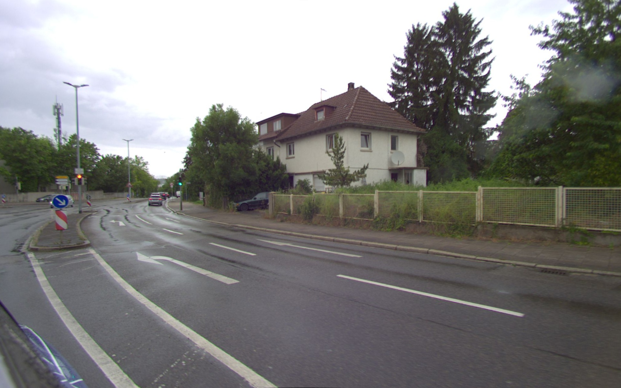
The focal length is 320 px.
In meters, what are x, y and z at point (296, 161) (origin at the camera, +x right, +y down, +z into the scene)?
(-0.80, -2.62, 27.80)

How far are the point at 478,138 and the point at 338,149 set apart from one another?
20184mm

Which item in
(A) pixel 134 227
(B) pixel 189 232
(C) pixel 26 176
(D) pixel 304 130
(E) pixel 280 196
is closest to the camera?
(B) pixel 189 232

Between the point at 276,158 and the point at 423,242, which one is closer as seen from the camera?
the point at 423,242

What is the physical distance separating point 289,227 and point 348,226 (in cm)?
252

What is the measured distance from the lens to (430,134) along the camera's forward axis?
32.2 m

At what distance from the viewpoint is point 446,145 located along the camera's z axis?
1277 inches

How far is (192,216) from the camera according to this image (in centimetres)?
2334

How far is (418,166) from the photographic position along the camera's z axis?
2450 centimetres

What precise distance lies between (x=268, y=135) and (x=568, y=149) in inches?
976

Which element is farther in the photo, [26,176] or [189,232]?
[26,176]

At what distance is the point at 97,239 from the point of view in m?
11.4

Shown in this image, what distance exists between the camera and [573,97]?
365 inches

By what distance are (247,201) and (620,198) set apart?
68.2 ft

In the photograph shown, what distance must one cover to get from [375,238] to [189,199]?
50995 millimetres

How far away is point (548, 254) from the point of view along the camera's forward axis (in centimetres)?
694

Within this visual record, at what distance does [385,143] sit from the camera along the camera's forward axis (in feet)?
80.5

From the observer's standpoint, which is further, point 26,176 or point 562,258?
point 26,176

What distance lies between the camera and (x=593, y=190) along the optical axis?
31.7 feet

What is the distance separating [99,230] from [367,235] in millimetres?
12185

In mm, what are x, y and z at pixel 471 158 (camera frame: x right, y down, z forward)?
(17209, -3503, 33443)

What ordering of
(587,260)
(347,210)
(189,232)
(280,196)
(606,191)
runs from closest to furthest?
(587,260), (606,191), (189,232), (347,210), (280,196)

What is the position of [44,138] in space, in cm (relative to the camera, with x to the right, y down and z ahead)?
(-5331, -1077, 6580)
